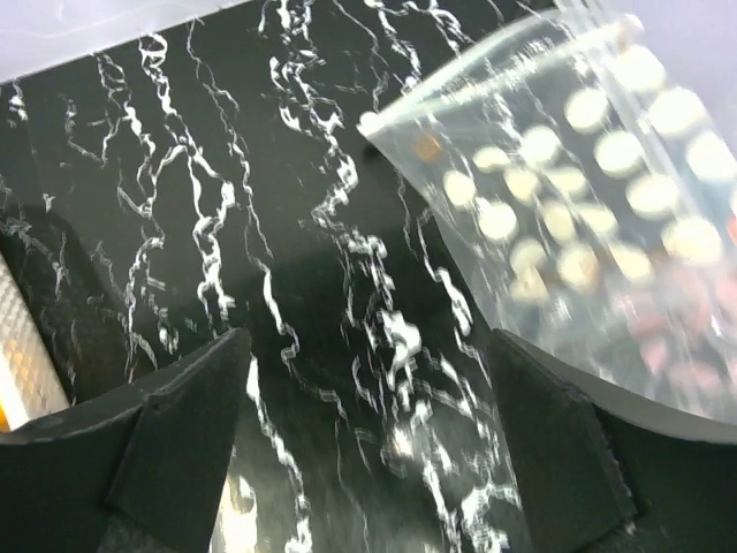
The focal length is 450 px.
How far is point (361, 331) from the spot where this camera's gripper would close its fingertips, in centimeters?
22.1

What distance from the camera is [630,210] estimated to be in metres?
0.32

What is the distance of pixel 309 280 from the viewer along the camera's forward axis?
0.38 metres

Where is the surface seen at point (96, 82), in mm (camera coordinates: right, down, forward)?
(-261, -187, 419)

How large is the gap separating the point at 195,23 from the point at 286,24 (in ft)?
0.29

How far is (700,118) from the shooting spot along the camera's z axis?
0.965ft

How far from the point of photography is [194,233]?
38.7 centimetres

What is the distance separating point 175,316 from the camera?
0.37m

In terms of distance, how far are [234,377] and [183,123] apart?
35.0cm

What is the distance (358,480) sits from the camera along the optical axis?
1.133 feet

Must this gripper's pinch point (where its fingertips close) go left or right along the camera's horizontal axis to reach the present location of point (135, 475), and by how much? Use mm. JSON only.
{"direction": "left", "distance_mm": 40}

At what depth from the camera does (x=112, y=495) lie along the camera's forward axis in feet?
0.24

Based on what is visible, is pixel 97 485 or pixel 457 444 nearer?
pixel 97 485

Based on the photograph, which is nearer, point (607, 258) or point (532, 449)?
point (532, 449)

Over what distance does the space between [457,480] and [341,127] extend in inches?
12.32

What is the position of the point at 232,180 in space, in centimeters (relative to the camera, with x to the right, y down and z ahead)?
(-12.4, -8.9, 39.7)

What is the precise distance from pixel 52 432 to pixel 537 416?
3.87 inches

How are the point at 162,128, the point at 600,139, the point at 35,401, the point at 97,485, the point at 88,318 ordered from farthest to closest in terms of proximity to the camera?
the point at 162,128
the point at 88,318
the point at 600,139
the point at 35,401
the point at 97,485

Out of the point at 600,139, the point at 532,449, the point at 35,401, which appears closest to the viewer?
the point at 532,449

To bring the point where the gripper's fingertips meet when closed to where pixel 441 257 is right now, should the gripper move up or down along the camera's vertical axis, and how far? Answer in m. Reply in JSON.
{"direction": "up", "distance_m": 0.040}

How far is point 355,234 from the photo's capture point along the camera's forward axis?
0.39m

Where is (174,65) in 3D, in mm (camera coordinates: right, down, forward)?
(-188, -204, 422)

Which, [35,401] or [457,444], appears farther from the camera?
[457,444]

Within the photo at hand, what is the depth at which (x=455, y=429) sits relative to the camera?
352 millimetres

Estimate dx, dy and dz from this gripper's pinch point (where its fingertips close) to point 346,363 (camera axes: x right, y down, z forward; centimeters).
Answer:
(-2.0, 4.7, 21.4)

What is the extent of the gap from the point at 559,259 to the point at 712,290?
99 mm

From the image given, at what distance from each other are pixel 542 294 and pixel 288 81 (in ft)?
0.97
